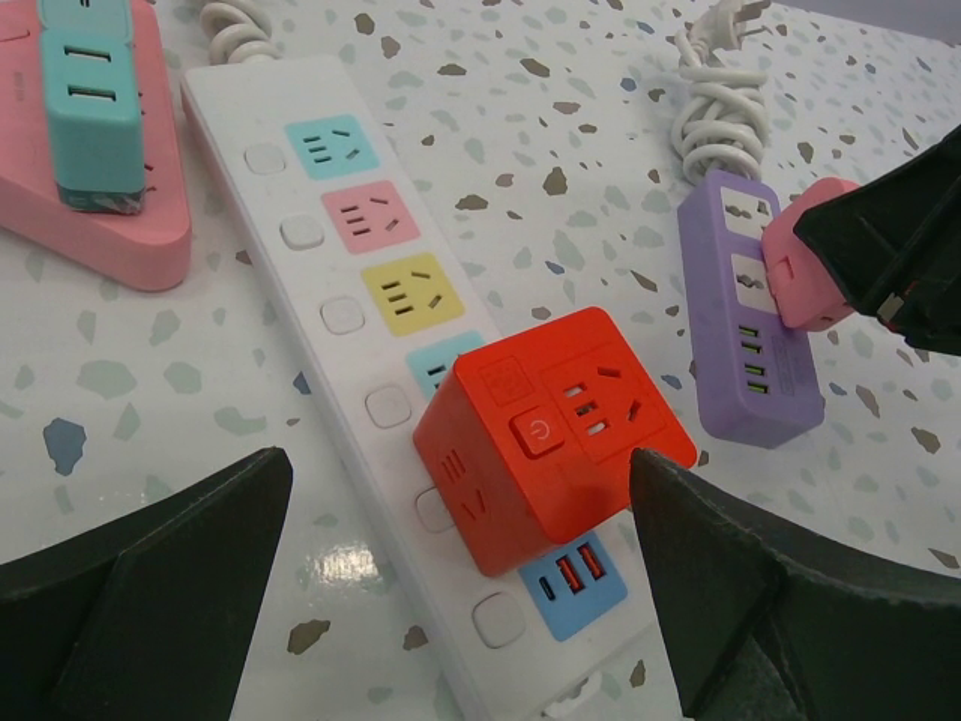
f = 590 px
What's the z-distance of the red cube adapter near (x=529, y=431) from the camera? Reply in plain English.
15.9 cm.
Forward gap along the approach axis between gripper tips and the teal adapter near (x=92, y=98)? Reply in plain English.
Looks like 10.6 cm.
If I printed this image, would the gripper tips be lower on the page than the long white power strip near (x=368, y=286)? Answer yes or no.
Yes.
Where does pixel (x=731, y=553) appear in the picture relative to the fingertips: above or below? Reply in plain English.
In the picture, pixel (x=731, y=553) is below the fingertips.
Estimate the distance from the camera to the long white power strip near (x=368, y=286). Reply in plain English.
Estimated at 23.7 cm.
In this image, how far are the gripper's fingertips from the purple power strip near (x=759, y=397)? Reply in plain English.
18.3 cm away.
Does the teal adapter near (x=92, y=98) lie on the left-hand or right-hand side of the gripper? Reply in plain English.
I'm going with left.
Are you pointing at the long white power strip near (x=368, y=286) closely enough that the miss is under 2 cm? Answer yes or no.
no
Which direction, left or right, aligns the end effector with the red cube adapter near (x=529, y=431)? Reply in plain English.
Confirmed: right.
